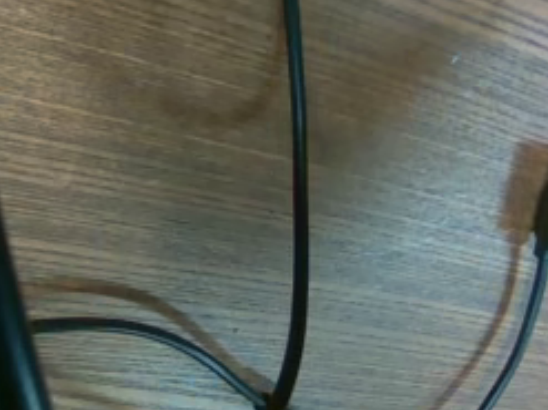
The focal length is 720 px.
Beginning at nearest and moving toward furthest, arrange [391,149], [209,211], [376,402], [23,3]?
[23,3], [209,211], [391,149], [376,402]

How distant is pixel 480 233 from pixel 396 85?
64mm

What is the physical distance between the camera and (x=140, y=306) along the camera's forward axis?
0.19m

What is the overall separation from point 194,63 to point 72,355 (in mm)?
84

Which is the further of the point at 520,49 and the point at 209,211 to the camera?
the point at 520,49

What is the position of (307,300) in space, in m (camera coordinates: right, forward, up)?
(0.009, 0.218, -0.028)

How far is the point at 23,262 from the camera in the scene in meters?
0.17

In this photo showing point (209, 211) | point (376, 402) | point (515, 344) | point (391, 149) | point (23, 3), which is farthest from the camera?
point (515, 344)

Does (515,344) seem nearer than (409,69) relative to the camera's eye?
No

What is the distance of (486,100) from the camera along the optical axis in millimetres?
222

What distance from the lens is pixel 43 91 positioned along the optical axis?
0.517 feet

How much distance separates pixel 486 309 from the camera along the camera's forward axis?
0.849ft

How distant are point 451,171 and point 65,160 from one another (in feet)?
0.38

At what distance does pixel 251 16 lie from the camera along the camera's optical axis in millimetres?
176

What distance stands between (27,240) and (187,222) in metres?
0.04

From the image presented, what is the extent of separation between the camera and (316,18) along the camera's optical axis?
0.18m

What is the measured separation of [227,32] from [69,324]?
8.5 cm

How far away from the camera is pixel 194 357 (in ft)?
0.67

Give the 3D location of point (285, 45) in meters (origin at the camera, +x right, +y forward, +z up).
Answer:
(0.002, 0.183, 0.040)

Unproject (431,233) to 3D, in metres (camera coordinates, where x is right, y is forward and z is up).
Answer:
(0.046, 0.233, -0.009)

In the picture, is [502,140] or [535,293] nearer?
[502,140]

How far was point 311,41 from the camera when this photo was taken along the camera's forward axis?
7.35 inches

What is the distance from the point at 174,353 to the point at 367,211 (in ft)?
0.23
